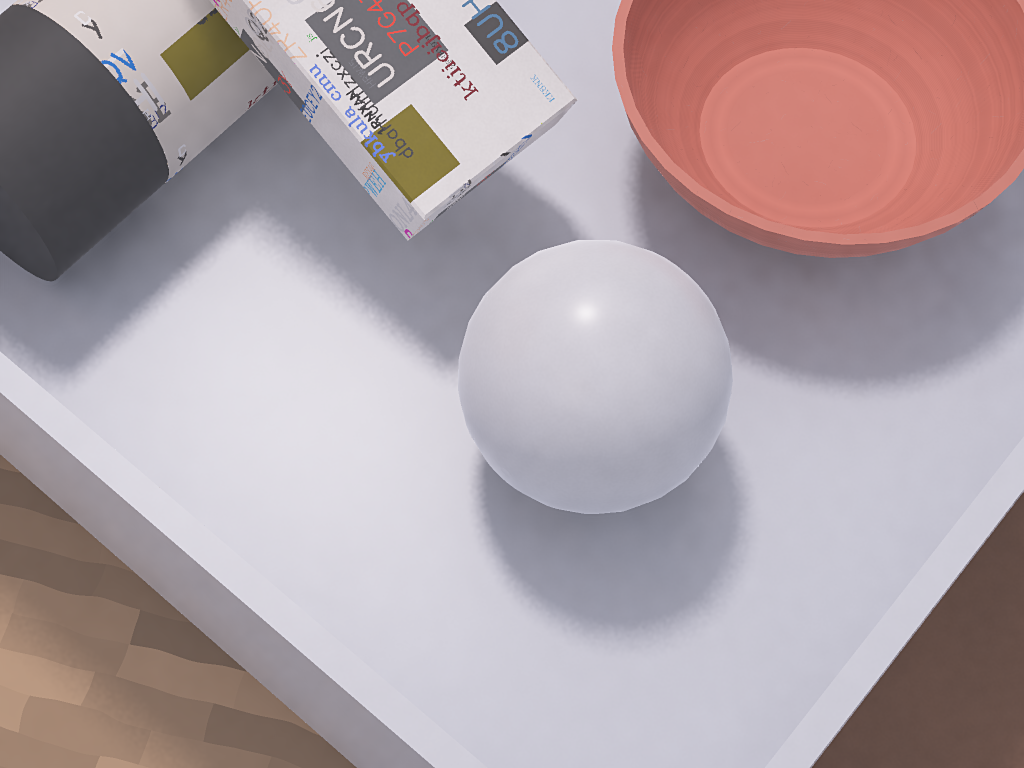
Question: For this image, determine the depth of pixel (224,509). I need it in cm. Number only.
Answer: 42.6

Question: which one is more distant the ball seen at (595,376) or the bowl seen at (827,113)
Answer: bowl

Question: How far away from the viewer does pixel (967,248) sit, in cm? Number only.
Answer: 46.4

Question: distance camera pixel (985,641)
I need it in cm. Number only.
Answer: 41.7

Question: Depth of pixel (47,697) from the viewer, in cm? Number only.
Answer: 40.7

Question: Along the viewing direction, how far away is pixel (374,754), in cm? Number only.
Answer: 36.6

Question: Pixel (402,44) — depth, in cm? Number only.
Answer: 42.0

